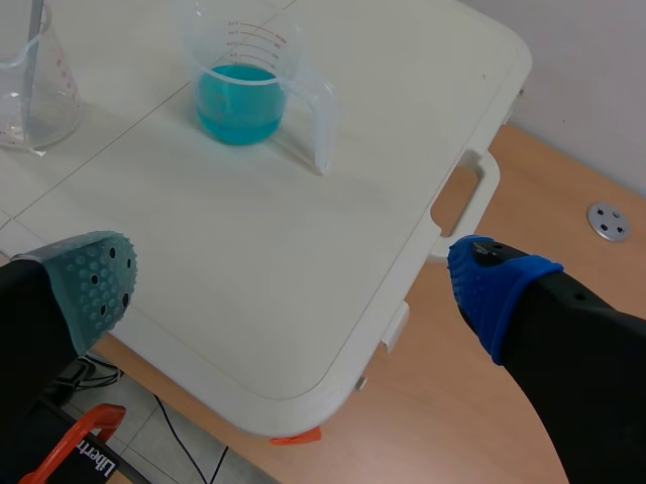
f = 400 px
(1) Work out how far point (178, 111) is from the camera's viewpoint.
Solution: That's 14.5 in.
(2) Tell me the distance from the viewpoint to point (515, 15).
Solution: 23.9 in or so.
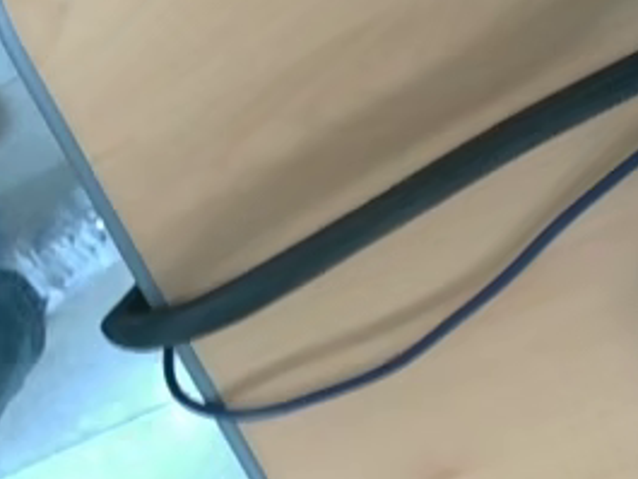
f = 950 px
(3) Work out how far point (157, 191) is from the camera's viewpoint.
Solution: That's 14.4 in.
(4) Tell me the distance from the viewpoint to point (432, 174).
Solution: 13.3 in or so.
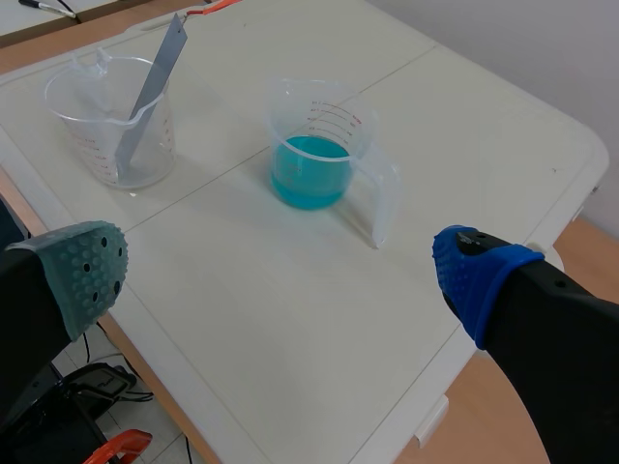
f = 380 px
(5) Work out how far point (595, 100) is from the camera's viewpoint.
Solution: That's 22.4 in.
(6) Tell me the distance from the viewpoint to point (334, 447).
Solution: 10.6 in or so.
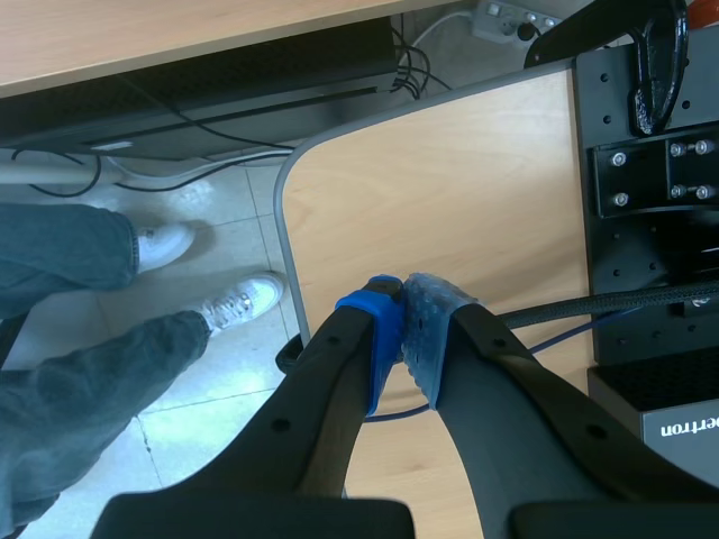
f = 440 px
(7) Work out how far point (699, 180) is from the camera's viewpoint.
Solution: That's 12.6 in.
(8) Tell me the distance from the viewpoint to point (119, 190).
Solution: 40.7 in or so.
